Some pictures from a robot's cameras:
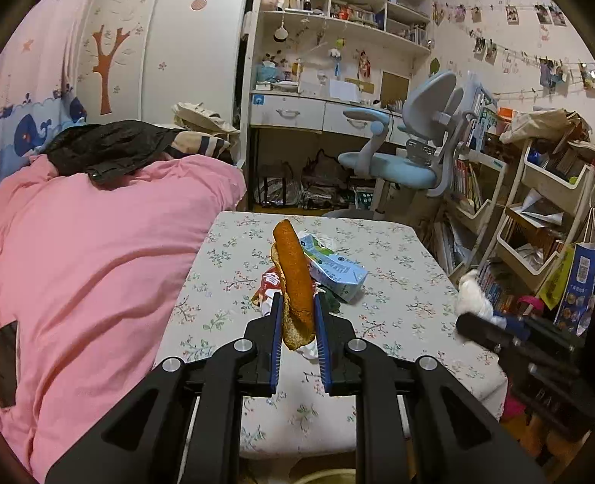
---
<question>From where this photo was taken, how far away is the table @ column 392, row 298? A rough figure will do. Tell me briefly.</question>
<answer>365 mm or so.</answer>
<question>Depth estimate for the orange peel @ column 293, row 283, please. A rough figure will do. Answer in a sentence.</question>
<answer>It's about 124 mm away.</answer>
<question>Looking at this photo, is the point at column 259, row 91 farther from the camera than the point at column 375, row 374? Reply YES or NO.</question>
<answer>YES</answer>
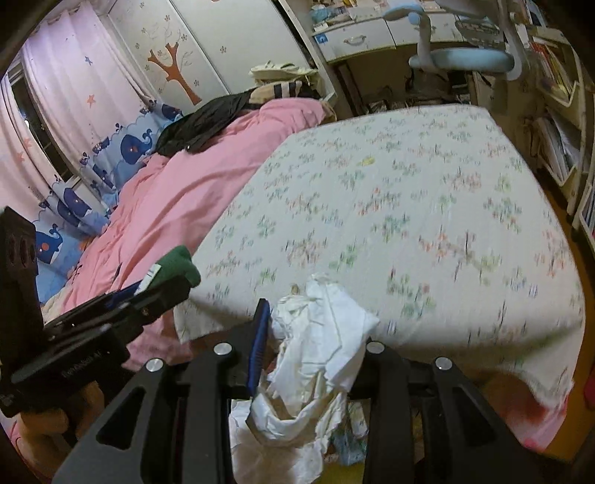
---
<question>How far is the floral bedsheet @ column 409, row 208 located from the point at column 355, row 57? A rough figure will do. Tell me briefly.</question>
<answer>About 1699 mm apart.</answer>
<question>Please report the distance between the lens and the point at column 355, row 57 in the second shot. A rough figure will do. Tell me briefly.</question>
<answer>Looks like 1190 mm.</answer>
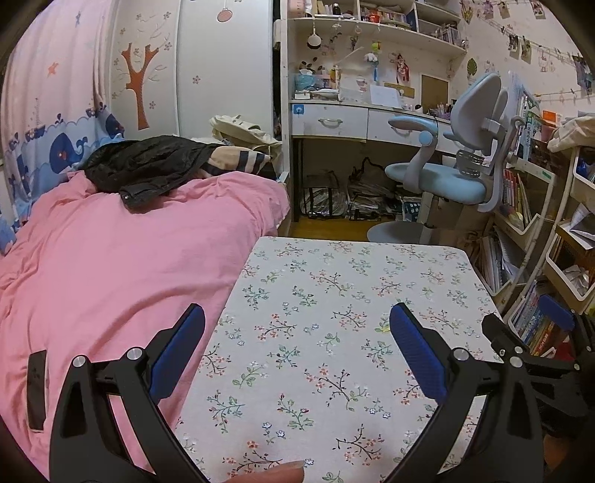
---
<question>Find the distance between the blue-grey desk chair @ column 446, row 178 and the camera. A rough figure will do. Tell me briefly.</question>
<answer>About 615 mm from the camera.</answer>
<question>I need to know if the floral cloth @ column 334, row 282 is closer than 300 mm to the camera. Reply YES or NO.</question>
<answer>NO</answer>
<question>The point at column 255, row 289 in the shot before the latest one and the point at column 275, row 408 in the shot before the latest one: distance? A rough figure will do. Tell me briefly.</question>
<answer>Estimated: 173 mm.</answer>
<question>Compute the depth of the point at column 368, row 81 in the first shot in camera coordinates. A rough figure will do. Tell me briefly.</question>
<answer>Around 1476 mm.</answer>
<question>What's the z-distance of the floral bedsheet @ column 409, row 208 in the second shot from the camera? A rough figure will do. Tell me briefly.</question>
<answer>222 mm.</answer>
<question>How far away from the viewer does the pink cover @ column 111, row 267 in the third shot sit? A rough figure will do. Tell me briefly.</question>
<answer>Close to 302 mm.</answer>
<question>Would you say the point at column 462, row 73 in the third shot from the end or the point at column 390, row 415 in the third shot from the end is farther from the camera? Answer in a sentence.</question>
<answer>My answer is the point at column 462, row 73 in the third shot from the end.</answer>
